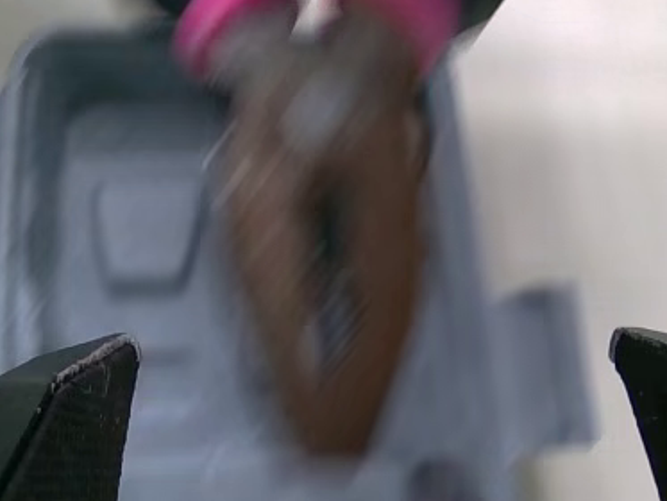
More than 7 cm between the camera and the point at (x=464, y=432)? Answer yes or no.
Yes.

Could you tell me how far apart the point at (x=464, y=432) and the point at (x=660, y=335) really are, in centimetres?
The Euclidean distance from the point at (x=464, y=432) to the point at (x=660, y=335) measures 8.5 cm.

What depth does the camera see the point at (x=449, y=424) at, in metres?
From the viewpoint of this photo, the point at (x=449, y=424) is 0.177 m away.

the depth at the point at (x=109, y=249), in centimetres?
The range from the camera to the point at (x=109, y=249) is 18.0 cm.

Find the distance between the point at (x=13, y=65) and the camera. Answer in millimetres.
The camera sees the point at (x=13, y=65) at a depth of 182 mm.

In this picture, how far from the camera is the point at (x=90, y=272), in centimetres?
The point at (x=90, y=272) sits 17.9 cm from the camera.

